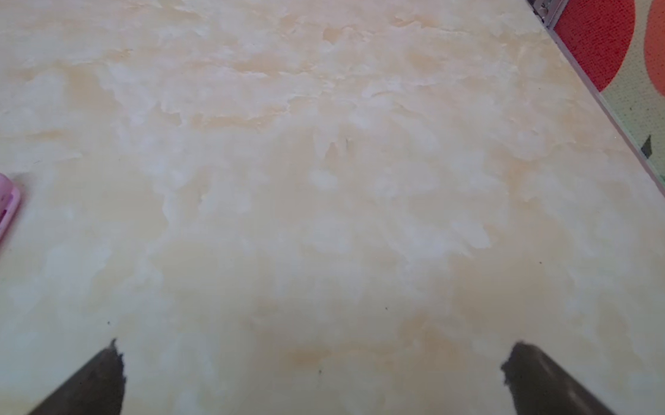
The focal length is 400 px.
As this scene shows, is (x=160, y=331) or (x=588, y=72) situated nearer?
(x=160, y=331)

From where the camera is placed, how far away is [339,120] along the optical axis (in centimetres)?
24.8

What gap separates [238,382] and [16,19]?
0.286m

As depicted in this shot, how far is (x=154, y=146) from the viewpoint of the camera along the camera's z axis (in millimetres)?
218

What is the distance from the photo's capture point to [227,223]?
0.651 ft

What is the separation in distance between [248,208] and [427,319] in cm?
9.8

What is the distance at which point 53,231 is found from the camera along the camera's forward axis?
0.184 m

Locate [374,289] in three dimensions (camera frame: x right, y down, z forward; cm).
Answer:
(1.9, 3.3, 19.1)

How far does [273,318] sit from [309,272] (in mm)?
25

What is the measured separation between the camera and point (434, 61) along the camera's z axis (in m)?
0.294

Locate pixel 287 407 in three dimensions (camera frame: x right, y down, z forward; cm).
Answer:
(-1.7, 6.9, 16.2)

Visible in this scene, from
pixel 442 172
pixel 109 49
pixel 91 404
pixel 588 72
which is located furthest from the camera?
pixel 588 72

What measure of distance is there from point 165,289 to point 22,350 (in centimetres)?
5.3

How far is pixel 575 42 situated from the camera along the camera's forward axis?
15.82 inches

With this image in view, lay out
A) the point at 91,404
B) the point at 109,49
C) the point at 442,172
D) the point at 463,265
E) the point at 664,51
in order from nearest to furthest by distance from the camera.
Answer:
the point at 91,404 → the point at 463,265 → the point at 442,172 → the point at 109,49 → the point at 664,51

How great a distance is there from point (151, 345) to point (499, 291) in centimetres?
15.5

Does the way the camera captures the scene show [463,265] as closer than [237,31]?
Yes

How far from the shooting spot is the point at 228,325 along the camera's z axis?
6.86 inches

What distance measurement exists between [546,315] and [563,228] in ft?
0.174

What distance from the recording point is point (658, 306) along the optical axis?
0.206 meters

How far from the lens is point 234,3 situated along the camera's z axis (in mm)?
304

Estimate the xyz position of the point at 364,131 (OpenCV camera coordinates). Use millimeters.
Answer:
(19, -45, 244)

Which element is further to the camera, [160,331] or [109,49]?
[109,49]
